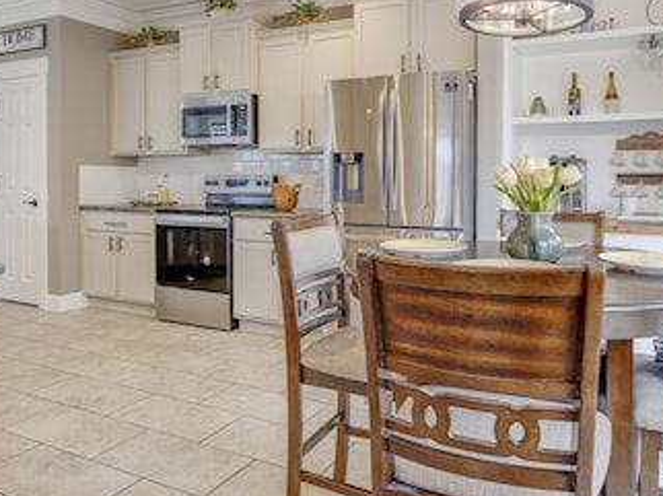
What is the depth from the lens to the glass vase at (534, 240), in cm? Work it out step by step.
Opposite edges: (505, 246), (564, 246)
Real size across the view ≈ 17.7 cm
Size in the image = 564 − 505 = 59 px
Focal length ≈ 560 px
Depth = focal length × real size / size in the image = 560 × 17.7 / 59 = 168.0 cm
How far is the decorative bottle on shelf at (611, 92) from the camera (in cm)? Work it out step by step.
Opposite edges: (611, 71), (611, 113)
Real size across the view ≈ 26.0 cm
Size in the image = 113 − 71 = 42 px
Depth = focal length × real size / size in the image = 560 × 26.0 / 42 = 346.7 cm
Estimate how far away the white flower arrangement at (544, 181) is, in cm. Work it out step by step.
Opposite edges: (493, 178), (580, 188)
Real size across the view ≈ 26.0 cm
Size in the image = √((580 − 493)² + (188 − 178)²) = 88 px
Depth = focal length × real size / size in the image = 560 × 26.0 / 88 = 165.5 cm
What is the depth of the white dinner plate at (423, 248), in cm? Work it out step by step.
Opposite edges: (380, 248), (468, 248)
Real size across the view ≈ 28.3 cm
Size in the image = 468 − 380 = 88 px
Depth = focal length × real size / size in the image = 560 × 28.3 / 88 = 180.1 cm
